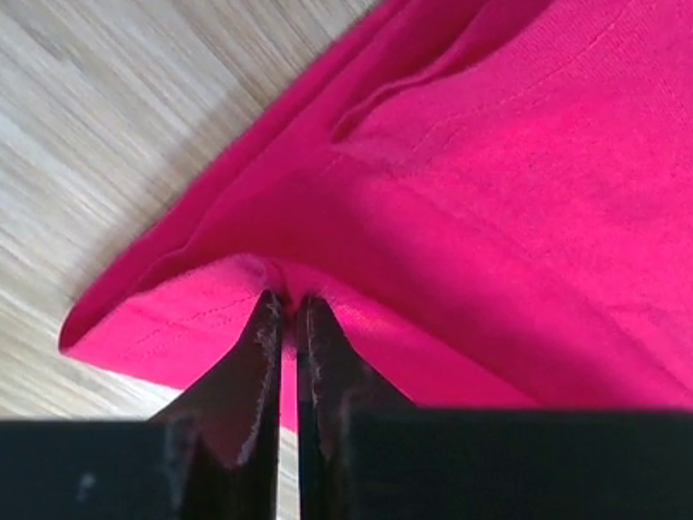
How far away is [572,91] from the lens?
0.15m

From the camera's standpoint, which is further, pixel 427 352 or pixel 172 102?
pixel 427 352

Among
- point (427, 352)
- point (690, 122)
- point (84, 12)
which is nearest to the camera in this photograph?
point (84, 12)

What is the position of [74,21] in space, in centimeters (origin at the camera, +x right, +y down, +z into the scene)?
(-5.7, -5.0, 13.5)

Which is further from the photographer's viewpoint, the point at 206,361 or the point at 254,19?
the point at 206,361

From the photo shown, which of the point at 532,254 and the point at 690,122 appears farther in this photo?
the point at 532,254

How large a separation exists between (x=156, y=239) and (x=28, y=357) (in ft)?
0.25

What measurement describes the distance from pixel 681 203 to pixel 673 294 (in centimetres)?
3.7

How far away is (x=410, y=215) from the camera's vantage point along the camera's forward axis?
17.5cm

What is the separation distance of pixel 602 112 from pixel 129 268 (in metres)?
0.13

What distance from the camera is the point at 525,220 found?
0.584 ft

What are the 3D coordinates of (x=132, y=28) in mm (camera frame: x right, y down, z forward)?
(-45, -49, 136)

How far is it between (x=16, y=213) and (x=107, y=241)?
2.4cm

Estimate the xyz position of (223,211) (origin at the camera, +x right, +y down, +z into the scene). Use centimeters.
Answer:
(-3.1, -1.2, 16.9)

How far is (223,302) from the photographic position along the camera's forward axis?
0.19m

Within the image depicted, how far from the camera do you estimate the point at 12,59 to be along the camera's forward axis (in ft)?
0.46

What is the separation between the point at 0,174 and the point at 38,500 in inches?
6.01

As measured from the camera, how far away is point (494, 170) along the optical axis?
166mm

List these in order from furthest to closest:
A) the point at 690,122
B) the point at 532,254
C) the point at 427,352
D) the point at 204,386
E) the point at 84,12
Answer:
the point at 427,352, the point at 532,254, the point at 690,122, the point at 84,12, the point at 204,386

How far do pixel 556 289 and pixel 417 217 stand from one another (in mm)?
51

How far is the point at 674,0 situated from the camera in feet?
0.44

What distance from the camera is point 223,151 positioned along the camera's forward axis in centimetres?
16.1

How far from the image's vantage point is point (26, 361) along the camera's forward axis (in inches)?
8.55
